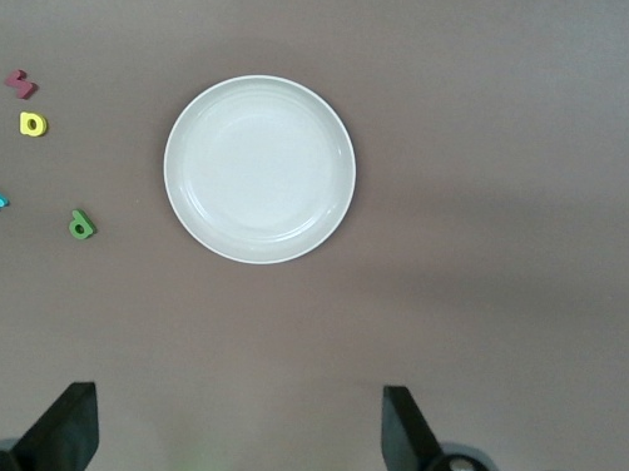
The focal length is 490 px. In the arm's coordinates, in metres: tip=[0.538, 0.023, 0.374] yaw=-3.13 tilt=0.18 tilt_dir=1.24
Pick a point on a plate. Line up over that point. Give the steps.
Plate: at (261, 168)
Going straight down, the gripper lands at: (283, 177)
Error right in the picture ≈ -0.024 m
Error up in the picture ≈ 0.010 m
Picture right, in the arm's axes = (cos(yaw), sin(yaw)) = (cos(-3.13), sin(-3.13)) = (-1.000, -0.012)
Picture up, in the arm's axes = (-sin(yaw), cos(yaw)) = (0.012, -1.000)
Move = error right × picture right + error up × picture up = -0.024 × (-1.000, -0.012) + 0.010 × (0.012, -1.000) = (0.024, -0.010) m
Target = tip + move = (0.538, 0.023) + (0.024, -0.010) = (0.562, 0.013) m
Distance to move = √(0.024² + (-0.010)²) = 0.026 m
Lined up before moving (within 0.02 m)? 0.026 ≥ 0.02, so no
